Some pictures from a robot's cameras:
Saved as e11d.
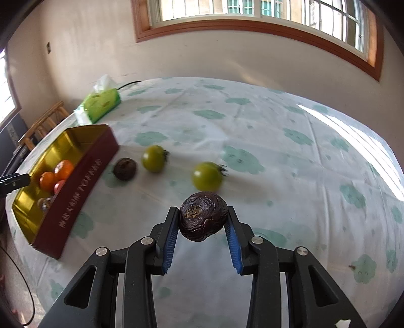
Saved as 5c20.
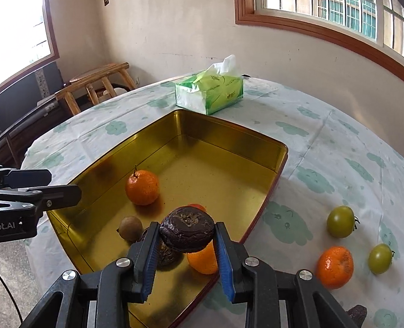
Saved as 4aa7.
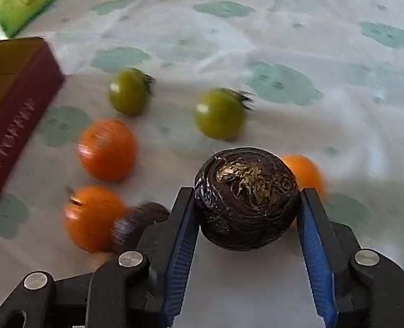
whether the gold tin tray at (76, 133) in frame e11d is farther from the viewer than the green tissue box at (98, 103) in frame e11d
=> No.
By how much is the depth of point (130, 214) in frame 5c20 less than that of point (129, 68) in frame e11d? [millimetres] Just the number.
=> 708
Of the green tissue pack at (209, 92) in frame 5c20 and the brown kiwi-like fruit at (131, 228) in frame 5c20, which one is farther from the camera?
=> green tissue pack
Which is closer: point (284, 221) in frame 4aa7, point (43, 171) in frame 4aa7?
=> point (284, 221) in frame 4aa7
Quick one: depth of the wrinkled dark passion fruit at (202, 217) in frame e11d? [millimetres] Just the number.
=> 100
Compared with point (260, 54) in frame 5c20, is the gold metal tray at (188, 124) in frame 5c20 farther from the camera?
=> No.
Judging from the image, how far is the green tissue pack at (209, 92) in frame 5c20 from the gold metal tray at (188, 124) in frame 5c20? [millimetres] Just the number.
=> 96
